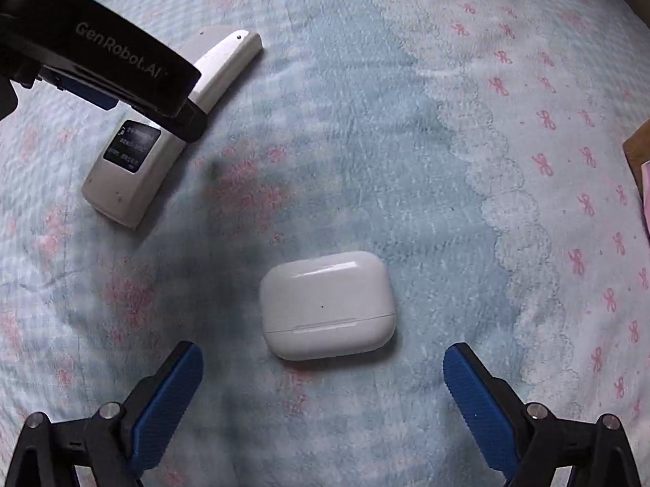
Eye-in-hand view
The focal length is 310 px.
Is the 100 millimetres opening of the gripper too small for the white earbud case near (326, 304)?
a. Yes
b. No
b
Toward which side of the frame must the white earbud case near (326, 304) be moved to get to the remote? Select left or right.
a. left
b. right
a
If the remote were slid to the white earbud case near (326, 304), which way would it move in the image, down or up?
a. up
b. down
b
